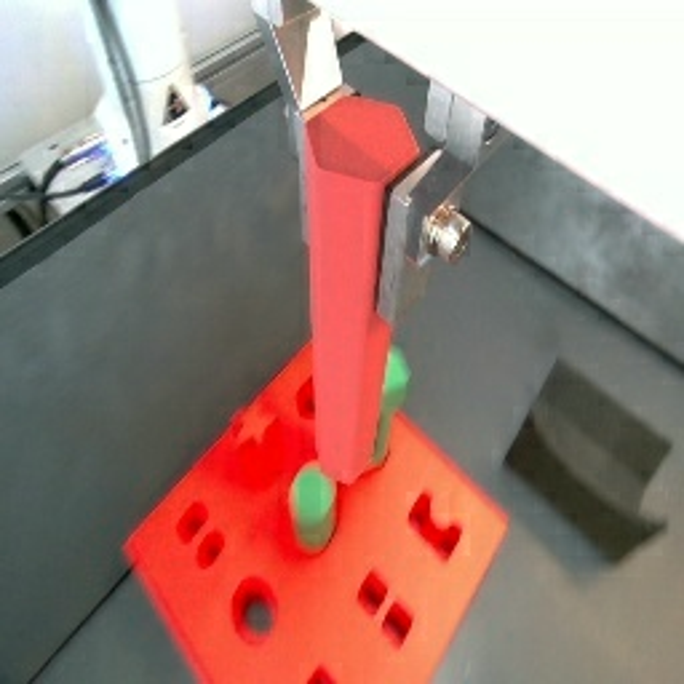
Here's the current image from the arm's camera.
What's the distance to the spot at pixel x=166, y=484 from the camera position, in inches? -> 15.6 in
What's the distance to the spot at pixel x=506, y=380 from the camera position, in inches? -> 19.0 in
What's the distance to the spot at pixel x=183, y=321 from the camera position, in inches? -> 15.8 in
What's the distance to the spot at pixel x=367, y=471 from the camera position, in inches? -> 14.9 in
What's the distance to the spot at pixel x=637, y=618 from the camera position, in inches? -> 14.5 in
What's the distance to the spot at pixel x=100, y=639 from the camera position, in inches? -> 14.1 in
